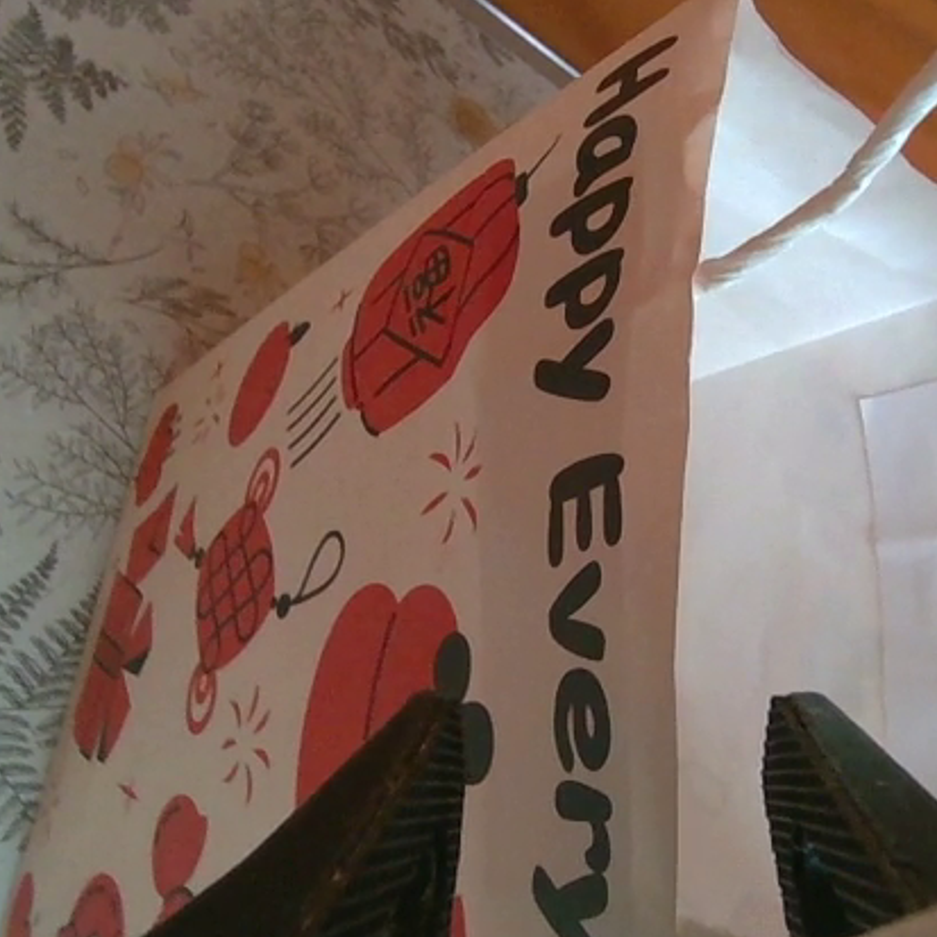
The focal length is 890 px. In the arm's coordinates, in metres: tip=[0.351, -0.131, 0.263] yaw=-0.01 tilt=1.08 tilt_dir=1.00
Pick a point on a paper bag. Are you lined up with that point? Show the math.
Paper bag: pixel (568, 493)
Going straight down, the gripper lands at: (17, 763)
Gap right in the picture ≈ 0.007 m
Gap up in the picture ≈ 0.033 m
Picture right, in the arm's axes = (cos(yaw), sin(yaw)) = (cos(-0.01), sin(-0.01)) = (1.000, -0.010)
Picture up, in the arm's axes = (-sin(yaw), cos(yaw)) = (0.010, 1.000)
Move = gap right × picture right + gap up × picture up = 0.007 × (1.000, -0.010) + 0.033 × (0.010, 1.000) = (0.007, 0.033) m
Target = tip + move = (0.351, -0.131) + (0.007, 0.033) = (0.358, -0.098) m
Length of the move = √(0.007² + 0.033²) = 0.034 m
Lined up (within 0.02 m)? 0.034 ≥ 0.02, so no
